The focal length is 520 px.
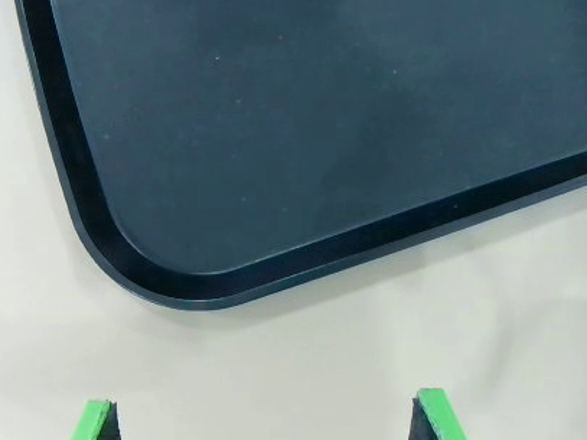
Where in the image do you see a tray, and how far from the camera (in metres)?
(382, 97), 0.224 metres

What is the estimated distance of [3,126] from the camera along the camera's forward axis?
0.23 m

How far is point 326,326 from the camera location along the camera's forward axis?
0.23 meters

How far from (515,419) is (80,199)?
0.746ft

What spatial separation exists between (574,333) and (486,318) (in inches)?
1.96

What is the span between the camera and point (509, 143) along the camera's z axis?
0.733 feet

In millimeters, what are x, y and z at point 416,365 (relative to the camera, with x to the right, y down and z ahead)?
(56, 65, 227)

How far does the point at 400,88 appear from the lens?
8.83 inches

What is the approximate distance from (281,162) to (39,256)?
12.2cm

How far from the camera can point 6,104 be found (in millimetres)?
228

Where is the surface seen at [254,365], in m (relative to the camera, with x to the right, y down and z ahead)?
(-0.017, 0.065, 0.227)

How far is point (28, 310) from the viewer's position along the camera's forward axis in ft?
0.75

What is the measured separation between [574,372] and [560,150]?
0.11m

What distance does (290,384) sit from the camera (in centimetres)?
22.7

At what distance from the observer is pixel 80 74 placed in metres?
0.23
